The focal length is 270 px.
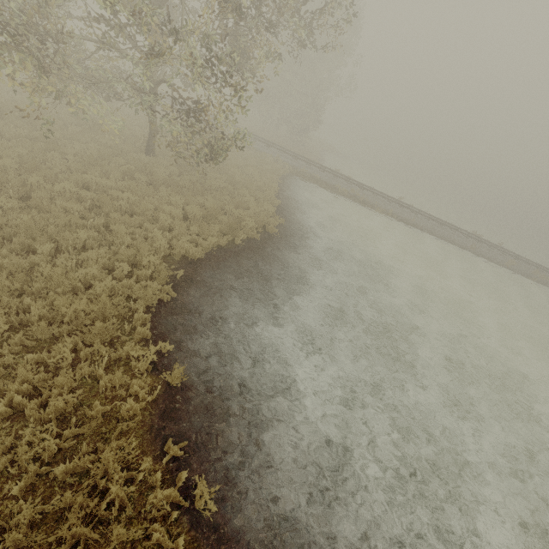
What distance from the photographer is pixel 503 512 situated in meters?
6.68

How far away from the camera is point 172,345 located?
6211 millimetres

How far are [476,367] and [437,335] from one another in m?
1.80

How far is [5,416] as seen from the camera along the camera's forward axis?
441 cm

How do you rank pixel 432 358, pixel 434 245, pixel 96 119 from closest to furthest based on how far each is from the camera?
pixel 432 358 < pixel 96 119 < pixel 434 245

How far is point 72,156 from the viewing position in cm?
1120

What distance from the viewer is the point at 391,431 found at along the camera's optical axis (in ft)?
23.6

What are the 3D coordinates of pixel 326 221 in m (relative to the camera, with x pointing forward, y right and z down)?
(17.86, 3.38, -3.43)

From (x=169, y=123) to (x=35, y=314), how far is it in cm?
841

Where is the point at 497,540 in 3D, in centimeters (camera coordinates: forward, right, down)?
(607, 494, 589)

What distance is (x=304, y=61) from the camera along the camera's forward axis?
27.8 meters

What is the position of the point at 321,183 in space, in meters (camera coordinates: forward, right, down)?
(24.44, 4.16, -8.13)

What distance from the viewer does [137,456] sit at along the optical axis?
183 inches

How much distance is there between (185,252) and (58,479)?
21.6 ft

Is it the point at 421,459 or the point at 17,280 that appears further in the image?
the point at 421,459

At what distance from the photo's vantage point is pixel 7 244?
6.80 m

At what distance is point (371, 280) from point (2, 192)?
14.4 meters

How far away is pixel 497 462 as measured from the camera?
7.81 meters

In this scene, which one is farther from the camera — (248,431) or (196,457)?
(248,431)

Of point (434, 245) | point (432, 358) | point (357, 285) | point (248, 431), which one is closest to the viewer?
point (248, 431)

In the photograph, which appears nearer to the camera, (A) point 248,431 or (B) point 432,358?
(A) point 248,431
